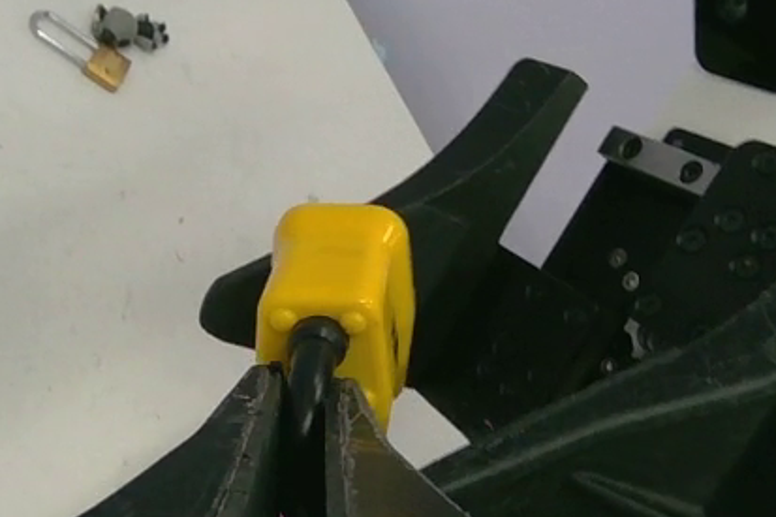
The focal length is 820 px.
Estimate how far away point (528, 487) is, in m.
0.14
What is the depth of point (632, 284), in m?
0.21
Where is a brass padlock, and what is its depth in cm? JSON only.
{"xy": [108, 64], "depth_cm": 58.8}
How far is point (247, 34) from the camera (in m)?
0.70
